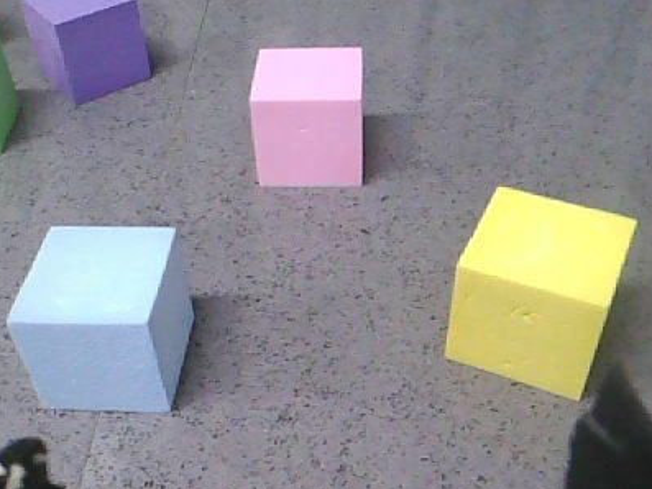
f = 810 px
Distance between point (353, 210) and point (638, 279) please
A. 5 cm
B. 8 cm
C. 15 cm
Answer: C. 15 cm
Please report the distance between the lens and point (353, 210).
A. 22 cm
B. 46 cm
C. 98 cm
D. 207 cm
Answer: B. 46 cm
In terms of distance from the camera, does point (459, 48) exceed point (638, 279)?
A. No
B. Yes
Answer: B. Yes
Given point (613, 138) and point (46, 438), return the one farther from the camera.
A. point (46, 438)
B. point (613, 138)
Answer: B. point (613, 138)
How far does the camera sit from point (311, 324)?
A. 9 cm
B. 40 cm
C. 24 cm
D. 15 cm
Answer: B. 40 cm
